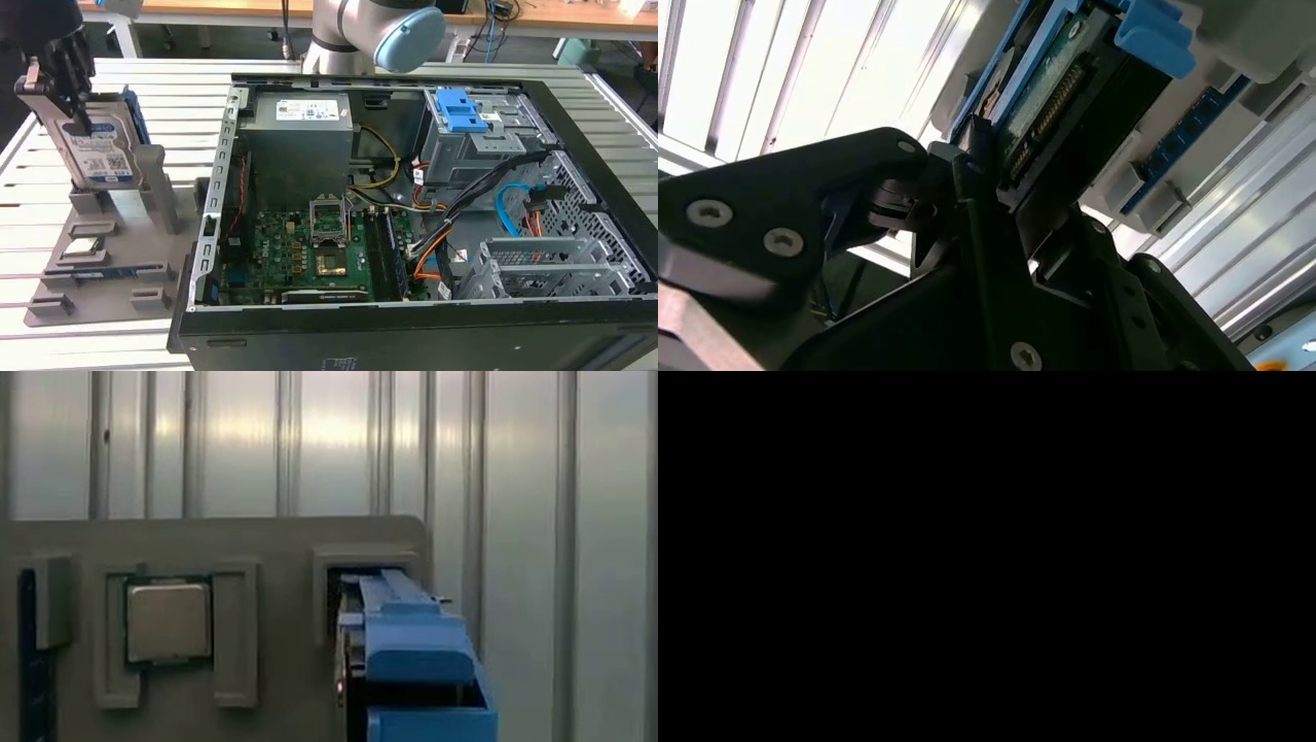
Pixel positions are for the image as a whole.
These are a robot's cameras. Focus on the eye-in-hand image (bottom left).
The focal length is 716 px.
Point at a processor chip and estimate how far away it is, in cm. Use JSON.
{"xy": [169, 620], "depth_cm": 28.6}
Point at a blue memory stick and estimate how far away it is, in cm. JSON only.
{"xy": [34, 707], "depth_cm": 27.9}
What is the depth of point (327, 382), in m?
0.306
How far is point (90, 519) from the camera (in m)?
0.298
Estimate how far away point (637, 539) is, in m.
0.307
